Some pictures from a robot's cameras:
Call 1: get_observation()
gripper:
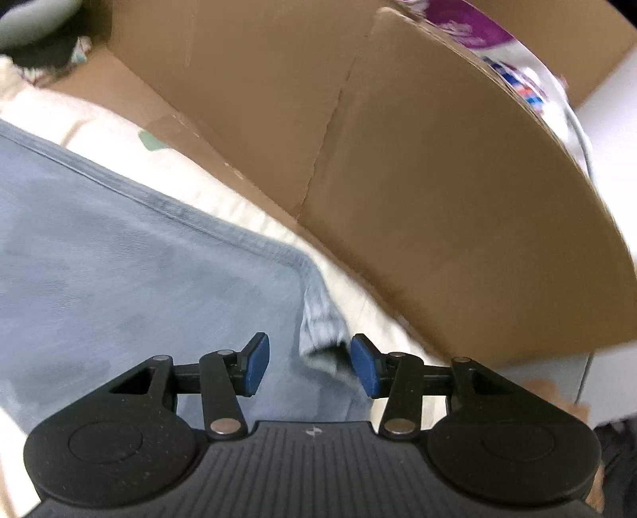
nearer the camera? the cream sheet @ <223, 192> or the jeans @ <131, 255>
It looks like the jeans is nearer.
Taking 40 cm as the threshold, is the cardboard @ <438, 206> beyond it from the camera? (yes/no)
no
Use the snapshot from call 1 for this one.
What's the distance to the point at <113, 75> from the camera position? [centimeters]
Around 28.5 cm.
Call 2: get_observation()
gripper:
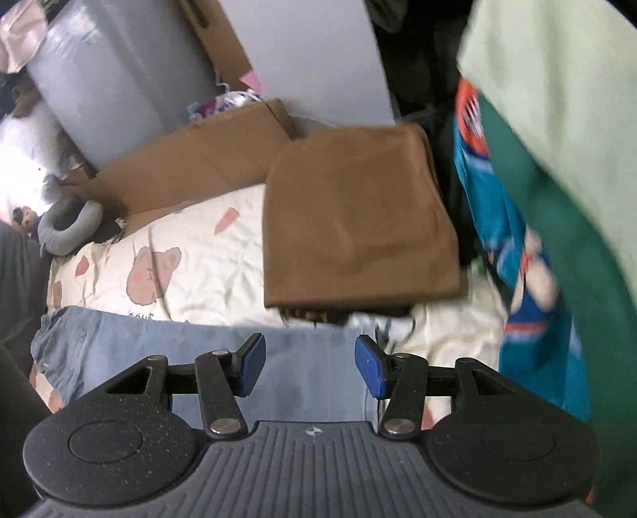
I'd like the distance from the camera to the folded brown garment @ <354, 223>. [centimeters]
It's roughly 38.8 cm from the lens.
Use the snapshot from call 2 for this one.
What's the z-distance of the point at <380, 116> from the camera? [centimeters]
It's roughly 50.8 cm from the lens.
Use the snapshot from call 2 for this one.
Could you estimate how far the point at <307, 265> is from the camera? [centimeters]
It's about 39.5 cm away.
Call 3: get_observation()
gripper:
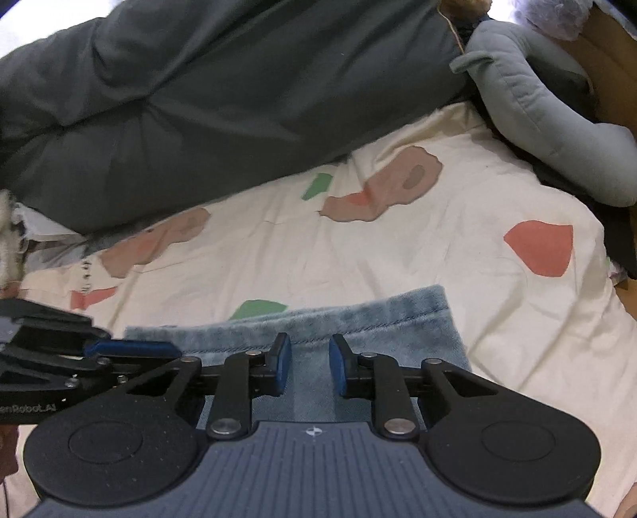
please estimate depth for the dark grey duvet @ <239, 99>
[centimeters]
Estimated at 30.9 cm.
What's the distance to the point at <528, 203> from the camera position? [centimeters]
Approximately 21.7 cm.
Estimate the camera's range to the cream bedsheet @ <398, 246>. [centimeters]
Its depth is about 25.8 cm.
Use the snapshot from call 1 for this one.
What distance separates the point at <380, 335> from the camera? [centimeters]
It's about 23.5 cm away.
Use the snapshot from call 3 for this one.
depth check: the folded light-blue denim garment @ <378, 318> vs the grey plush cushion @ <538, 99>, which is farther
The more distant is the grey plush cushion.
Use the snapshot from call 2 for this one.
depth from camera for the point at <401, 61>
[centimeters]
57.7 cm or so.
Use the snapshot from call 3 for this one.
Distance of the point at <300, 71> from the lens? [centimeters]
About 29.0 cm.
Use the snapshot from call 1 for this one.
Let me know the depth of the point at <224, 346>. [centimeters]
It's 20.0 cm away.
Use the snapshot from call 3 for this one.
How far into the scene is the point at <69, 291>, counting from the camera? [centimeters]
32.0 cm.
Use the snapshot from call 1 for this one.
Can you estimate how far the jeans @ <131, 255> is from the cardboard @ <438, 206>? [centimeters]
22.5 cm or so.
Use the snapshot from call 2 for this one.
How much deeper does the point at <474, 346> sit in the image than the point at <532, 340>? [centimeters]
The gap is 10.4 cm.
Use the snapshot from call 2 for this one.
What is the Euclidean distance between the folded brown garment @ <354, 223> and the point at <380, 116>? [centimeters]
Estimated: 27.8 cm.
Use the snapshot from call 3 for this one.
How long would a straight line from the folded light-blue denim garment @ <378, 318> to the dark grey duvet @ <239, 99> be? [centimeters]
~31.9 cm
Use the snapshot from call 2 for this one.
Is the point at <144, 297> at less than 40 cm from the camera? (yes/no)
no
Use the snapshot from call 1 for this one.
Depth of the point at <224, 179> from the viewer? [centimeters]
I'd estimate 26.2 cm.
